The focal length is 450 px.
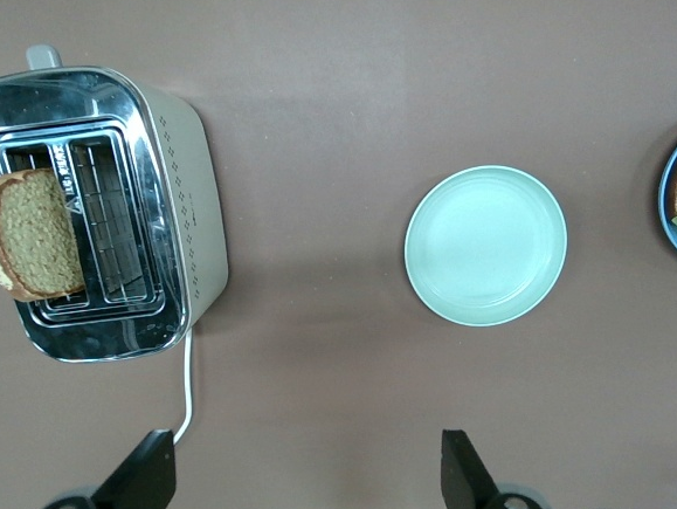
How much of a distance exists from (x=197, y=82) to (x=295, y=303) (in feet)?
0.953

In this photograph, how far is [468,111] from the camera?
1.782 ft

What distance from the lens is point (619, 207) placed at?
0.567 m

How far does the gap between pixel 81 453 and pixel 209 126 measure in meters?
0.485

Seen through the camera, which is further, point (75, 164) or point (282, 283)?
point (282, 283)

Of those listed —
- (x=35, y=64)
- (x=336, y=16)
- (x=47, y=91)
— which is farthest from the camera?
(x=336, y=16)

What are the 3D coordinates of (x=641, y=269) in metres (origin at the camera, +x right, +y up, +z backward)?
(0.393, -0.020, -0.583)

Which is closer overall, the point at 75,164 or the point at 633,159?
the point at 75,164

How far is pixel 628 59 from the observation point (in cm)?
53.4

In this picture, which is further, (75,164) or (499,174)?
(499,174)

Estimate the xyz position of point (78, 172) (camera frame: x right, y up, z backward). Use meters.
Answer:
(-0.218, 0.069, -0.379)

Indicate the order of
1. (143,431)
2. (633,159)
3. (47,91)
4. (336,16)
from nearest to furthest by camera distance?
(47,91) < (336,16) < (633,159) < (143,431)

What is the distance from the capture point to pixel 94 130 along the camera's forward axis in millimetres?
362

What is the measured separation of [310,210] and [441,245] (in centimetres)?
16.9

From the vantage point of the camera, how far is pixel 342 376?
0.606 m

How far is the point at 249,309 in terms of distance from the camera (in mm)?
586

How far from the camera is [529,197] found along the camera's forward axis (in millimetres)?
551

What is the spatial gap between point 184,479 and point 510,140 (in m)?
0.632

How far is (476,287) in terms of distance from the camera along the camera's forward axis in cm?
57.9

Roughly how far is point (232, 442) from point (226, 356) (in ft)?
0.427

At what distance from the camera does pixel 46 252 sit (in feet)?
1.220

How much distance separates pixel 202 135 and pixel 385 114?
0.213 meters

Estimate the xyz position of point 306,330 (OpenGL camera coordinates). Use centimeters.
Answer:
(-4.1, -10.0, -59.3)
